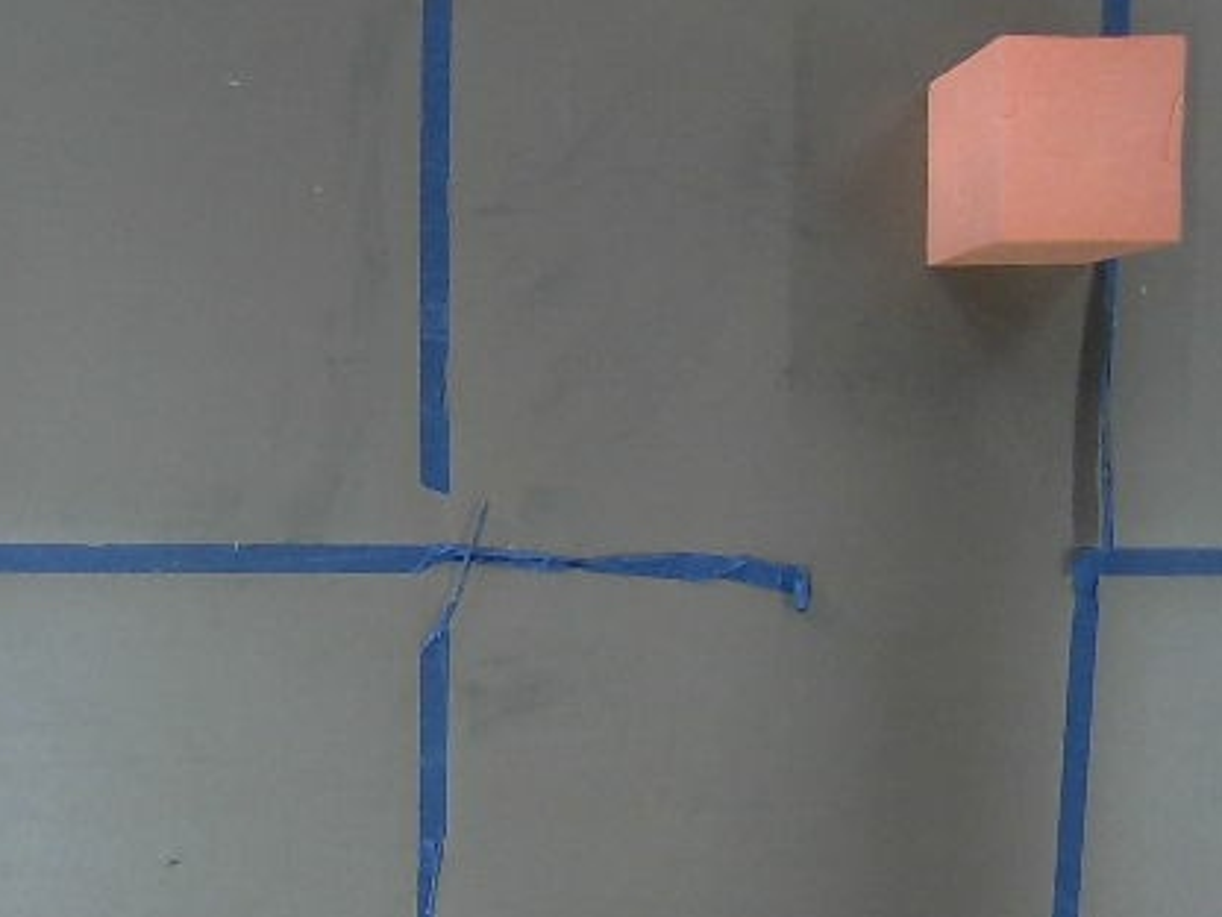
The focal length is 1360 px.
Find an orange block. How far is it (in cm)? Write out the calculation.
Pixel: (1053, 166)
Edges: (929, 151), (1179, 151)
Apparent size = 1179 - 929 = 250 px
True size: about 7.7 cm
Distance = focal length * true size / apparent size = 1360 * 7.7 / 250 = 41.9 cm
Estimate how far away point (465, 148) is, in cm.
46.2
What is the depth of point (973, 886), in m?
0.504
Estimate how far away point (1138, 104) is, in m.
0.416
